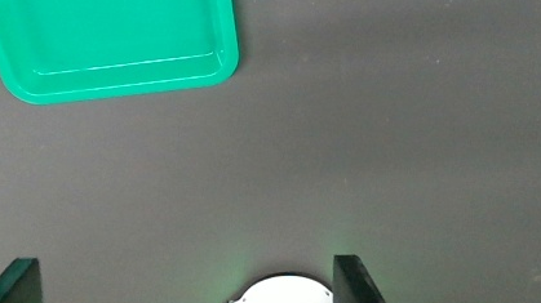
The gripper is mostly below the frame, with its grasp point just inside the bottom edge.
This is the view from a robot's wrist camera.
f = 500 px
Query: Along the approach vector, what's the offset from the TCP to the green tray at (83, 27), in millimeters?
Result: 396 mm more.
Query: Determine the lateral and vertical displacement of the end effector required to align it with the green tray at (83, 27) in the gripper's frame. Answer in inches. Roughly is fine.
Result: It's 6 in to the left and 4 in up.
